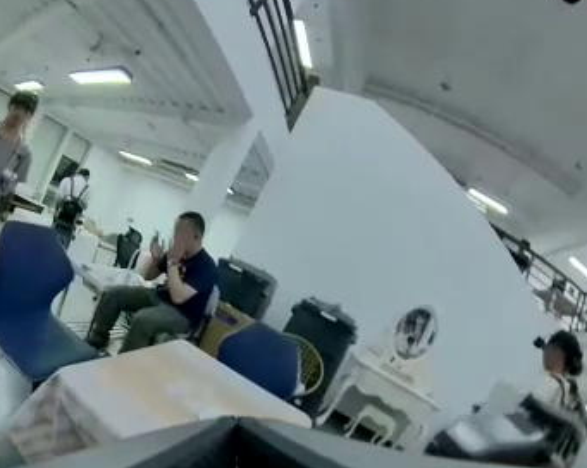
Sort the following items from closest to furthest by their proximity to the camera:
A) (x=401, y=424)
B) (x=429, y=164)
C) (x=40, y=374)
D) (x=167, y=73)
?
(x=40, y=374) → (x=401, y=424) → (x=167, y=73) → (x=429, y=164)

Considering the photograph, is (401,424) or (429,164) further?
(429,164)

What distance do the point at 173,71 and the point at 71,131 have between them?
3616 millimetres

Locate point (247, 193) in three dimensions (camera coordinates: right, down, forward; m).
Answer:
(-0.912, -0.830, 5.224)

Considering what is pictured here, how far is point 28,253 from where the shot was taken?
696mm

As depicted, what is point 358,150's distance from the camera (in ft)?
10.603

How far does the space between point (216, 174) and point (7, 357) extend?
214.4 cm

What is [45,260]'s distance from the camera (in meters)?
0.785

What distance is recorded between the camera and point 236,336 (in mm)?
1223

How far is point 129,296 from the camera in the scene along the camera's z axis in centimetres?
145.1

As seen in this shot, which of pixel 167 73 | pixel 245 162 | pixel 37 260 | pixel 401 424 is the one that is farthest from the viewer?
pixel 245 162

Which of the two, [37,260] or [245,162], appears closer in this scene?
[37,260]

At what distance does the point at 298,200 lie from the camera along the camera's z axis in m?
3.152

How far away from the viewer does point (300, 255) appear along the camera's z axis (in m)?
2.955

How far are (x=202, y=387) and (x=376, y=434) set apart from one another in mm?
2378

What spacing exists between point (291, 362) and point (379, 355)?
1.762 m

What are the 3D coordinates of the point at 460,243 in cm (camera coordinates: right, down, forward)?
(188.2, 4.2, 281.8)

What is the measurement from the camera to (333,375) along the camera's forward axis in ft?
6.459

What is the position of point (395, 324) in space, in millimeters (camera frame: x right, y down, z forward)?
(1109, 916, 2639)

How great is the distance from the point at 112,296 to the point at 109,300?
3.3cm

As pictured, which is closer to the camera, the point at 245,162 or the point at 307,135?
the point at 307,135

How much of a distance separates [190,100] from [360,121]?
6.971 ft

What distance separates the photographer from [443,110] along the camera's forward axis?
5.476 metres
